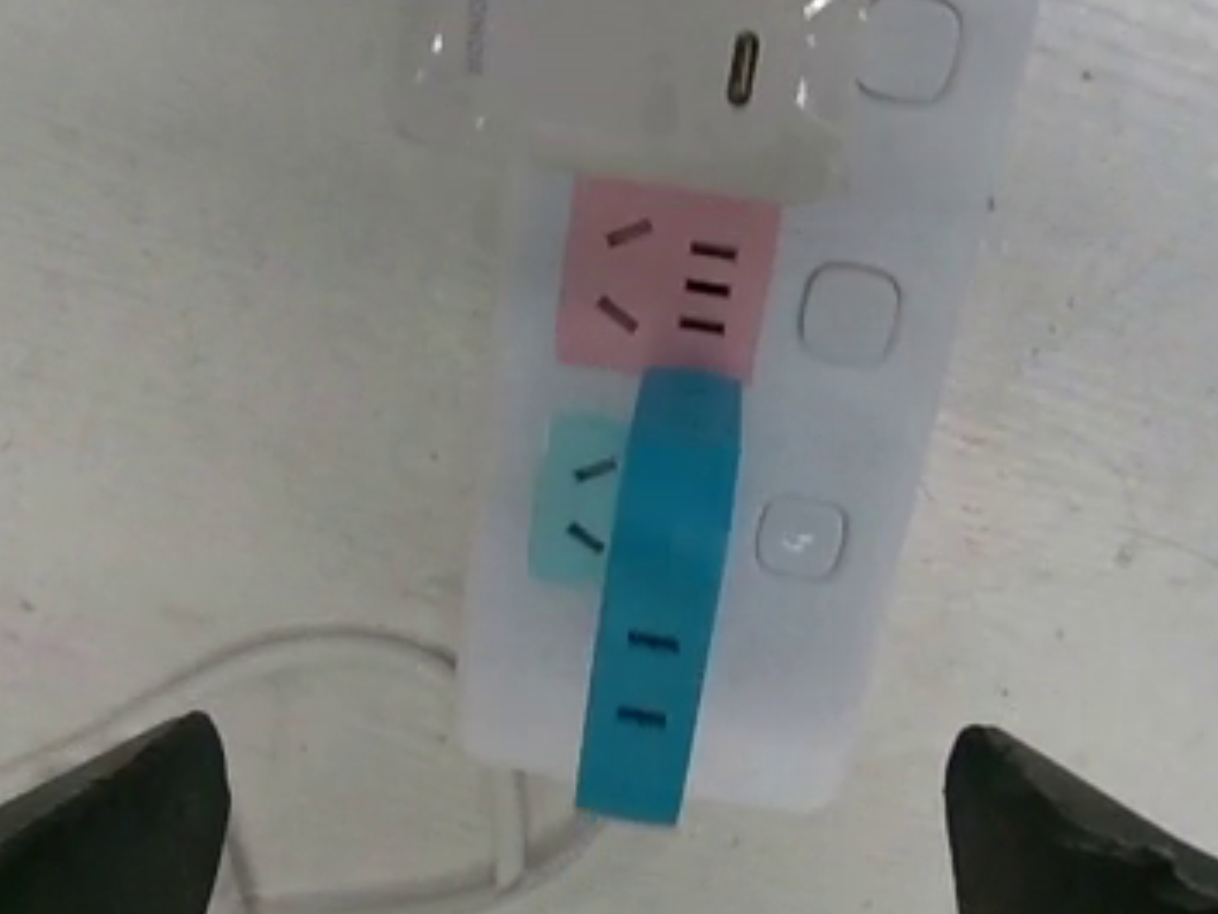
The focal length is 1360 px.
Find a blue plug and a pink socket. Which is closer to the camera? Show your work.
Blue plug: pixel (657, 588), depth ≈ 18.9 cm
Pink socket: pixel (657, 284), depth ≈ 22.6 cm
Compare the depths: 18.9 < 22.6
Closer: blue plug
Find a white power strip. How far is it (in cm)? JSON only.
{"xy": [933, 174], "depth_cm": 21.4}
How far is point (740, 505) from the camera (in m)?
0.243
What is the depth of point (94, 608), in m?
0.300
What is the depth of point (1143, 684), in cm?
28.4
